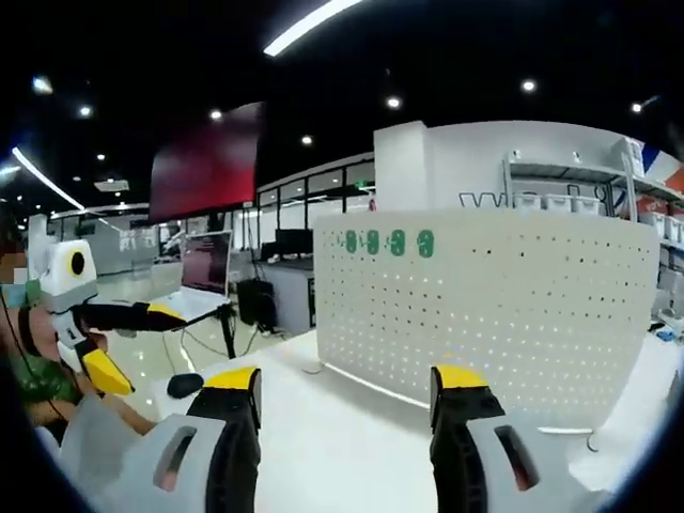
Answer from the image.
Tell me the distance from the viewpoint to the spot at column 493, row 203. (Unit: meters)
2.14

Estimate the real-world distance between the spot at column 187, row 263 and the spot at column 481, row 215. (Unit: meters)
1.01

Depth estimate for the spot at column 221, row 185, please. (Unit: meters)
0.58

